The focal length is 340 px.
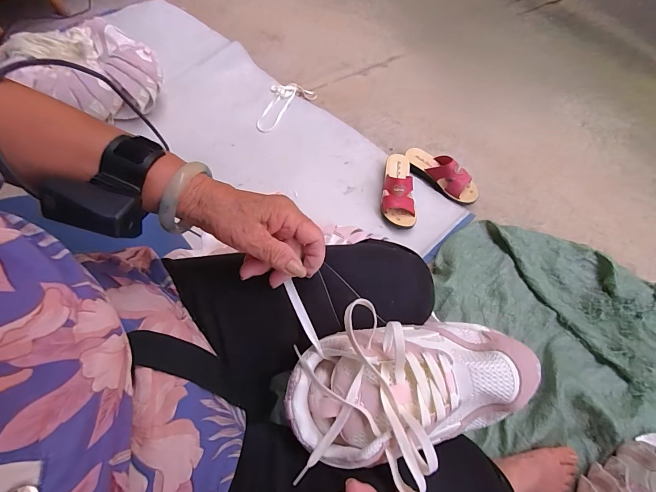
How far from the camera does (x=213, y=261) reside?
0.39 m

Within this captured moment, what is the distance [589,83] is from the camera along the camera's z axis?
117.5 cm

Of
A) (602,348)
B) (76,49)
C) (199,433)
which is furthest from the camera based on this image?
(76,49)

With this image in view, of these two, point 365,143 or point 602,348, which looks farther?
point 365,143

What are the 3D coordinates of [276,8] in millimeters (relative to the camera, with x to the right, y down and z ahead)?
(-207, -960, 1377)

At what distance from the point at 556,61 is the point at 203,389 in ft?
5.09

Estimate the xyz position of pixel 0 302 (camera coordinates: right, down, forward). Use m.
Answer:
(-0.152, 0.026, 0.159)

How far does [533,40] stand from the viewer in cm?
130.6

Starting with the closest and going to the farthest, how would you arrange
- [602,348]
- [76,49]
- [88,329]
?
[88,329] < [602,348] < [76,49]

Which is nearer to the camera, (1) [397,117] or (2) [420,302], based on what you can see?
(2) [420,302]

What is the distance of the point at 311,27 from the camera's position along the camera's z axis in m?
1.33

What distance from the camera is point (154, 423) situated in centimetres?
24.1

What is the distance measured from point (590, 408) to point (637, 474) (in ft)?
0.35

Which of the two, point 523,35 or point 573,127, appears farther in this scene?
point 523,35

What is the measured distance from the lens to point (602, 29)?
135.7 cm

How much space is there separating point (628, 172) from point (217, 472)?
1.28 metres

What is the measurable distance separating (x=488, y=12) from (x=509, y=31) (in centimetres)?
16.9

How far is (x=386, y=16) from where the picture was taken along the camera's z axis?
139.3 centimetres

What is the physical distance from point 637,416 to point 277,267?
31.11 inches

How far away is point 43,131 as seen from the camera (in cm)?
25.8

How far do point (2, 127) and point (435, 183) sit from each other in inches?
34.57

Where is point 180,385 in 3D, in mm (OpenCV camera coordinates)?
(-116, 110, 269)

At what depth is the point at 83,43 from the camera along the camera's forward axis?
0.97m
